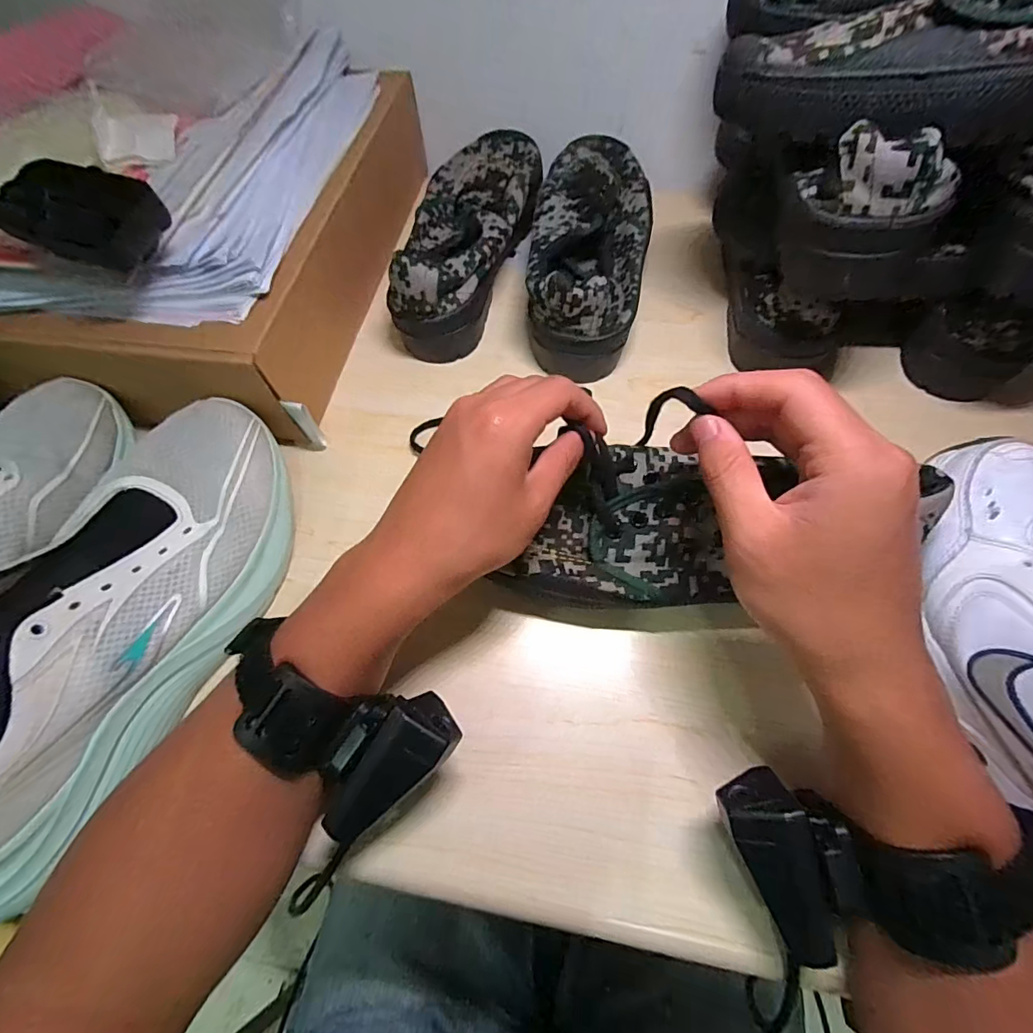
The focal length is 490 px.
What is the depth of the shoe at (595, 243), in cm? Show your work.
Edge pixels: (608, 135), (564, 376)
Physical span across the view ~ 20.4 cm
Span in pixels = sqrt((608 - 564)**2 + (376 - 135)**2) = 245 px
Depth = focal length * physical span / span in pixels = 490 * 20.4 / 245 = 40.8 cm
